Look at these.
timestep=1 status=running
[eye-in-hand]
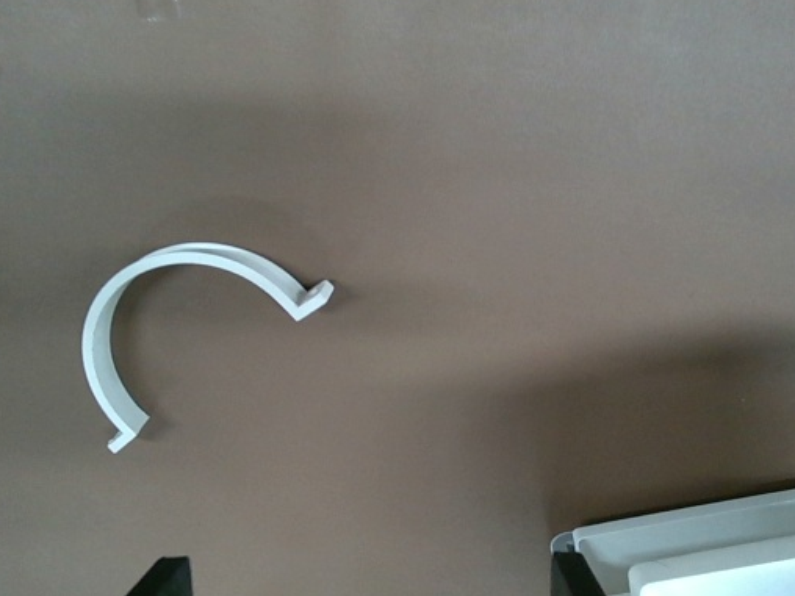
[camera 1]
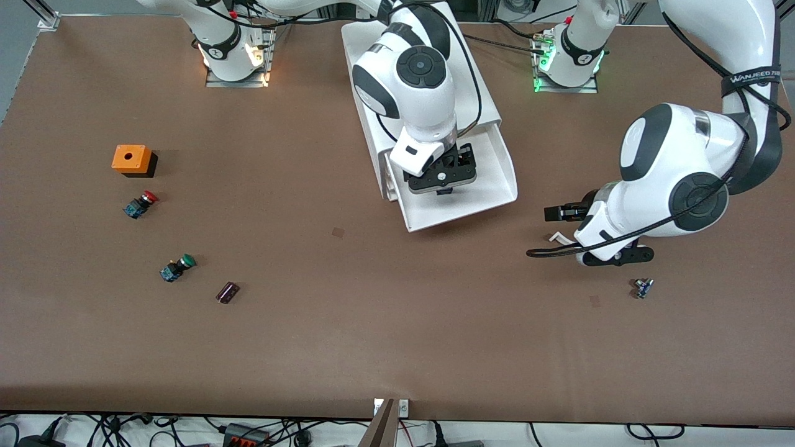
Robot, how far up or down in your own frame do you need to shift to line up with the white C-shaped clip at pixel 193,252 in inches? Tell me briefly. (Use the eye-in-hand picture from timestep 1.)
3.8 inches up in the wrist view.

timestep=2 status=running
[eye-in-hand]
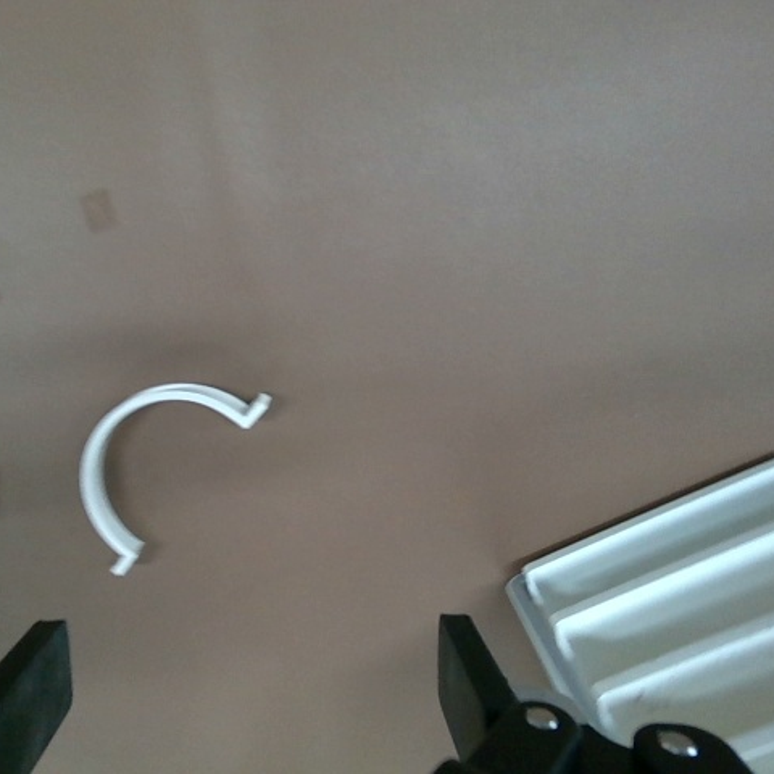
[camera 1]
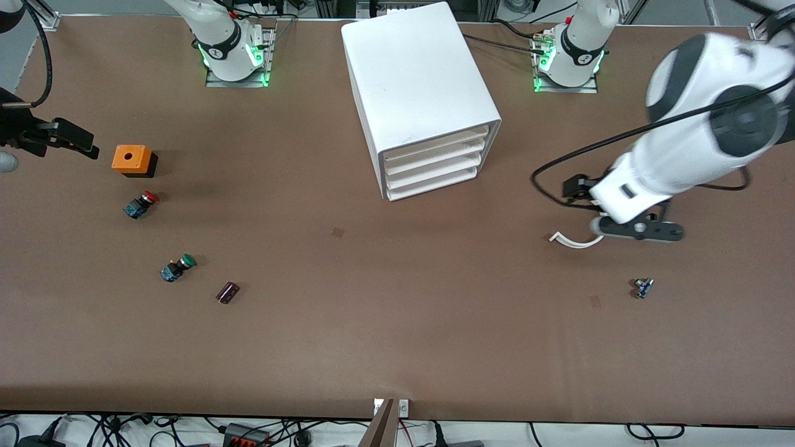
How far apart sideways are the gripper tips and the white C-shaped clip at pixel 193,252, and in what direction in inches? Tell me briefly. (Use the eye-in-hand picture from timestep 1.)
5.0 inches to the left.

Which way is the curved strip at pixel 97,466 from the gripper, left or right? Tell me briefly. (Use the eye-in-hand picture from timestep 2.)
Going by the photo, left.

